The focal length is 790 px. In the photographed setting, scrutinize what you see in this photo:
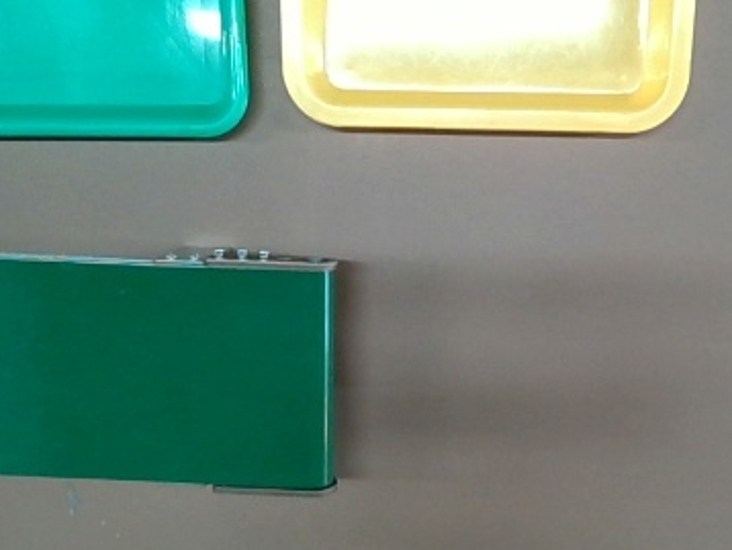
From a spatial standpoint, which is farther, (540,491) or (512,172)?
(540,491)

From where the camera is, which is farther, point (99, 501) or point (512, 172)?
point (99, 501)

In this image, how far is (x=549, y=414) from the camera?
57.4 cm

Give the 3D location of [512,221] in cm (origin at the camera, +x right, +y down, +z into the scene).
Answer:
(10.4, -3.7, 55.4)

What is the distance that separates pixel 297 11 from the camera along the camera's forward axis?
533 mm

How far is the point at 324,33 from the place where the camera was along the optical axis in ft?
1.801

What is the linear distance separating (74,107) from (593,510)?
1.560 ft

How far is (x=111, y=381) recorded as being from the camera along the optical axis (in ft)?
1.773

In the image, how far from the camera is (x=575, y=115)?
514 millimetres

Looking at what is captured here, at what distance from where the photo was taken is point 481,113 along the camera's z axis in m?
0.525

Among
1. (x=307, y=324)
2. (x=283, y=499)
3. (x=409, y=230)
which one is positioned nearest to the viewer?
(x=307, y=324)

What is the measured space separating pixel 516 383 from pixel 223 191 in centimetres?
25.1

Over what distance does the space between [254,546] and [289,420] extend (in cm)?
15.2

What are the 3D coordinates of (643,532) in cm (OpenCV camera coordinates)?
(21.3, 19.9, 58.1)

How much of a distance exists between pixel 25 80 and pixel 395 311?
300 millimetres

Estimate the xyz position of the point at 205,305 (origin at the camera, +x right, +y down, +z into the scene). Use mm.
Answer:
(-102, 20, 525)

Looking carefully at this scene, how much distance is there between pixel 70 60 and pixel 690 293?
0.461 metres

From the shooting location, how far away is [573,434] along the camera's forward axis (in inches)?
22.61

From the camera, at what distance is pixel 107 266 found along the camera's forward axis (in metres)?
0.528

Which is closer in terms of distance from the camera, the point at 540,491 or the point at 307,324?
the point at 307,324

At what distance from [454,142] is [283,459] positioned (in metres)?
0.246

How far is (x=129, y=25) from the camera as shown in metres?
0.565

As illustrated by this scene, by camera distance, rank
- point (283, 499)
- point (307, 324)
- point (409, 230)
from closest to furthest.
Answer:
point (307, 324)
point (409, 230)
point (283, 499)
